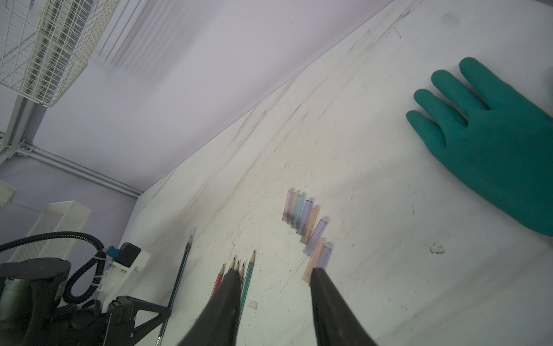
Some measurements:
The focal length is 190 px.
1. Fingertips: closer than 39 centimetres to the green glove at 490,141?
Yes
2. How far would my fingertips travel in a straight line to get to the dark pencil at 189,244? Use centimetres.
39.6 centimetres
